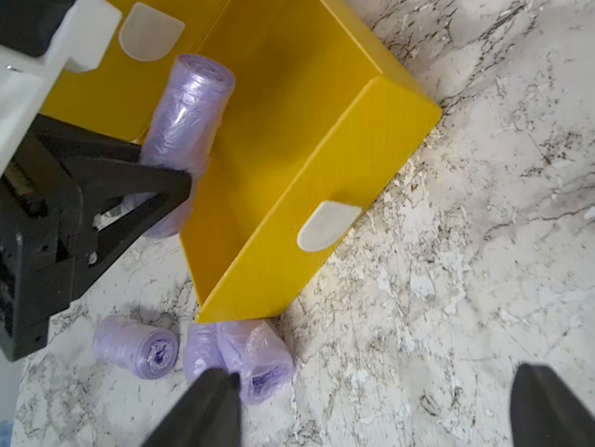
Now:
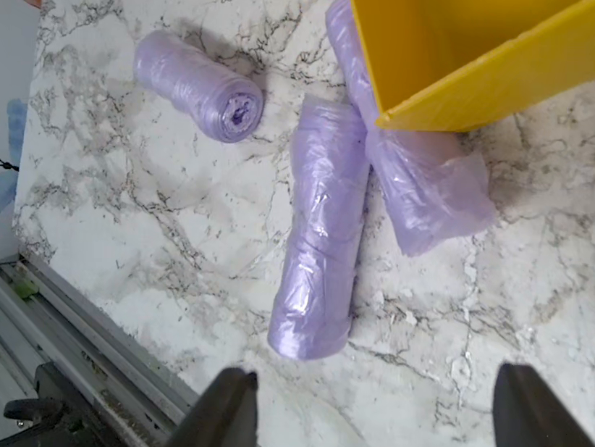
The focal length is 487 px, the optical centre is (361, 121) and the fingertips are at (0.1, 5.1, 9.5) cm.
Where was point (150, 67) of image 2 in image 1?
[103, 343]
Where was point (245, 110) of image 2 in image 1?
[164, 351]
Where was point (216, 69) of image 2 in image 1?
[145, 328]
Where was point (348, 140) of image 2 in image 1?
[213, 343]
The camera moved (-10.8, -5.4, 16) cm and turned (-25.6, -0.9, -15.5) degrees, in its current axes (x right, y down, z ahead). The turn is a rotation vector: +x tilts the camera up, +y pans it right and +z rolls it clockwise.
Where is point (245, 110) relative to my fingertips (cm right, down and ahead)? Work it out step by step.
Match in image 1: (164, 351)
Lens distortion: small
Corrected for the turn = (164, 351) rotated by (25.6, 0.9, 15.5) degrees = (166, 67)
Parallax in x = 166 - 245 = -79 px
Pixels from centre = 166 - 361 = -195 px
Depth = (focal length * move right - pixels from centre * move ahead) / parallax = (487 * (-10.8) - (-195) * 16) / (-79) = (-5259.6 - (-3120)) / (-79) = -2139.6 / (-79) = 27.1 cm
Right of the camera = (x - centre x) * depth / focal length = (245 - 361) * 27.1 / 487 = -6.5 cm
Down from the camera = (y - centre y) * depth / focal length = (110 - 121) * 27.1 / 487 = -0.6 cm
Offset = (right, down, depth) - fingertips = (-6.5, -0.6, 27.1) - (0.1, 5.1, 9.5) = (-6.6, -5.7, 17.6) cm
Between the fingers? no
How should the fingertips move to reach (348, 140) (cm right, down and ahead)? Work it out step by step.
Match in image 1: (213, 343)
Lens distortion: small
Corrected for the turn = (213, 343) rotated by (25.6, 0.9, 15.5) degrees = (210, 72)
Parallax in x = 210 - 348 = -138 px
Pixels from centre = 210 - 361 = -151 px
Depth = (focal length * move right - pixels from centre * move ahead) / parallax = (487 * (-10.8) - (-151) * 16) / (-138) = (-5259.6 - (-2416)) / (-138) = -2843.6 / (-138) = 20.6 cm
Right of the camera = (x - centre x) * depth / focal length = (348 - 361) * 20.6 / 487 = -0.5 cm
Down from the camera = (y - centre y) * depth / focal length = (140 - 121) * 20.6 / 487 = 0.8 cm
Offset = (right, down, depth) - fingertips = (-0.5, 0.8, 20.6) - (0.1, 5.1, 9.5) = (-0.6, -4.3, 11.1) cm
Between the fingers? no
